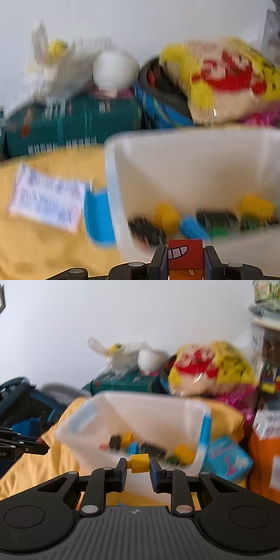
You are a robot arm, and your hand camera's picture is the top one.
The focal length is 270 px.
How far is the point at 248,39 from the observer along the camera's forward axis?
0.648 metres

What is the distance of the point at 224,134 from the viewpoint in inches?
13.68

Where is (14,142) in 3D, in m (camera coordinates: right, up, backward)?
(-0.231, 0.005, -0.466)

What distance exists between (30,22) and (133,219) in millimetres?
479

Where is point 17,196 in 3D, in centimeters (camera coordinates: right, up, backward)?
(-18.8, -7.6, -37.7)

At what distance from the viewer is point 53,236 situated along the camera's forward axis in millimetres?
340

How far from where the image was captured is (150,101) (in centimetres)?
52.6

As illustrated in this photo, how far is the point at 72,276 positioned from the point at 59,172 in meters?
0.354

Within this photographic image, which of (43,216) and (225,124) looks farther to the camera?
(225,124)

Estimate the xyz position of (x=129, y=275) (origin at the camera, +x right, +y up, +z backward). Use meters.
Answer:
(-0.005, -0.049, -0.090)

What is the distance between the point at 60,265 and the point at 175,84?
0.397m

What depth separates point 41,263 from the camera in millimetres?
304

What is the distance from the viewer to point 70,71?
499 millimetres

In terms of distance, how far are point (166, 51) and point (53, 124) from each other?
0.907 feet

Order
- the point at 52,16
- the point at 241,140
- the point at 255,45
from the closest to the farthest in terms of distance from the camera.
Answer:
the point at 241,140 → the point at 52,16 → the point at 255,45

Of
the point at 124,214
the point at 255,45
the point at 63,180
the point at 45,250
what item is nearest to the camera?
the point at 124,214

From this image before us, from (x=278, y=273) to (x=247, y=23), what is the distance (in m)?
0.596

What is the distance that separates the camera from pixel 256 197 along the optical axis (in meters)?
0.400

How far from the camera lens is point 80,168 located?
1.420 ft

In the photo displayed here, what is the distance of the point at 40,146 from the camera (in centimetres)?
48.0

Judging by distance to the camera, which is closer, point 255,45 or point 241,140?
point 241,140

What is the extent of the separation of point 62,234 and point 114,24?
1.495 feet

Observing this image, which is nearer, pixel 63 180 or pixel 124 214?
pixel 124 214
